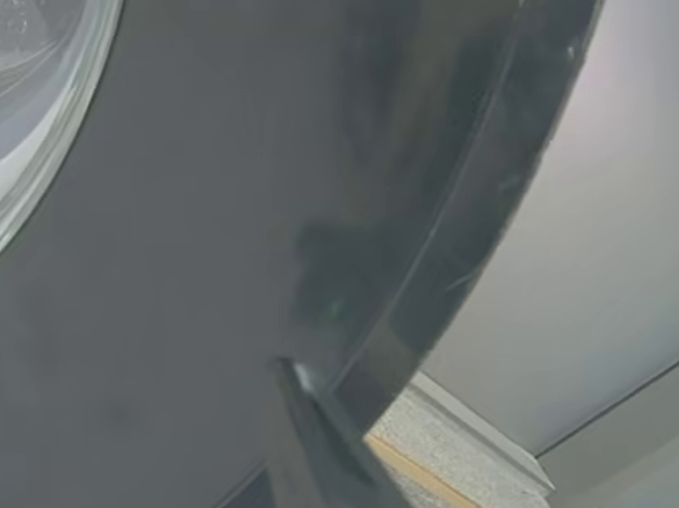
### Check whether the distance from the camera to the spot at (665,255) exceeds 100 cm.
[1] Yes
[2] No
[1]

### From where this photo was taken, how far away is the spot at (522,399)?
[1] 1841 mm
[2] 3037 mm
[1]

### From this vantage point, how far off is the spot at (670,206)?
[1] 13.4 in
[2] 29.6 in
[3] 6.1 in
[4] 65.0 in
[4]

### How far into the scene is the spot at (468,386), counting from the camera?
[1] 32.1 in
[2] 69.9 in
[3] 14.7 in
[2]

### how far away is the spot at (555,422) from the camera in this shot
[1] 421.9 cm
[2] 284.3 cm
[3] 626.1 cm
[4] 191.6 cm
[4]

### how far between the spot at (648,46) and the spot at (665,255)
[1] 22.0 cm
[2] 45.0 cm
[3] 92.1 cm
[2]

